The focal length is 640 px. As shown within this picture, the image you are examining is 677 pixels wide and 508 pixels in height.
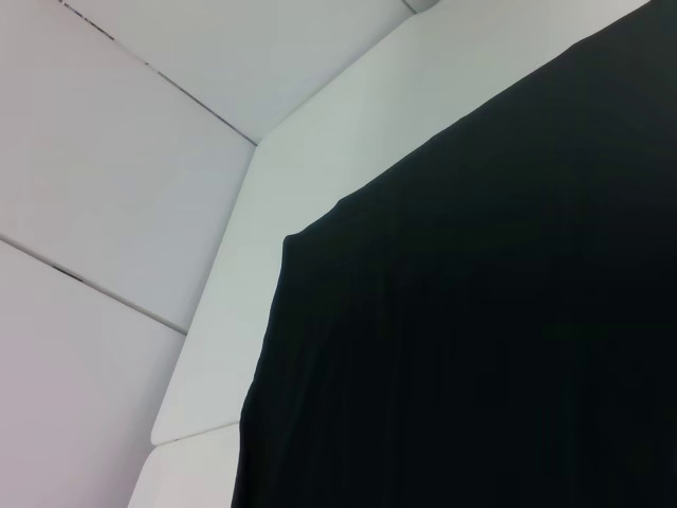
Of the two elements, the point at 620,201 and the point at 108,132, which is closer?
the point at 620,201

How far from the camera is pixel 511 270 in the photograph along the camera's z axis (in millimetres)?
484

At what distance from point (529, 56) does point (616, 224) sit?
0.824ft

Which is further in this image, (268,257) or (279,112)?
(279,112)

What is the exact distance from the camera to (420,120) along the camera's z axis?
0.72m

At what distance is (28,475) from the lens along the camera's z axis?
0.76 m

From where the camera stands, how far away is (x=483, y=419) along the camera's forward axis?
1.420ft

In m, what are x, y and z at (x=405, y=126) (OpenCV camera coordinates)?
(0.070, -0.150, 0.737)

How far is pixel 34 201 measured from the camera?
85.4 cm

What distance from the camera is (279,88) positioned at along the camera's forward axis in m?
1.03

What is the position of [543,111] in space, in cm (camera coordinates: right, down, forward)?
(16.9, -12.4, 55.0)

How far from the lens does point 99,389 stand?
84.7cm

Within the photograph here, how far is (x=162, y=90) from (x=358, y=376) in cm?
66.6

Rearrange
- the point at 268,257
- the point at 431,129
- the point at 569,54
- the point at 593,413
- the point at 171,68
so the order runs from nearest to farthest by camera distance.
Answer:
1. the point at 593,413
2. the point at 569,54
3. the point at 431,129
4. the point at 268,257
5. the point at 171,68

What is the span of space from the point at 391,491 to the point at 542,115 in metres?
0.33

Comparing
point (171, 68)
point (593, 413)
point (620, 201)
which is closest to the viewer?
point (593, 413)

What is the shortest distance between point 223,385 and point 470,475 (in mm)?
412

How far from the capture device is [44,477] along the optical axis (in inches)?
30.47

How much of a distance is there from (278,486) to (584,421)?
300 mm

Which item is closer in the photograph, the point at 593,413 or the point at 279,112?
the point at 593,413

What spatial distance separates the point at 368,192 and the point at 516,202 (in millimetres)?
234

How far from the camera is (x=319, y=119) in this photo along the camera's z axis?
96.0 cm

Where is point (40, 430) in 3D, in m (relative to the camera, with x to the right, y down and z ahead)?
(-0.369, 0.211, 0.786)
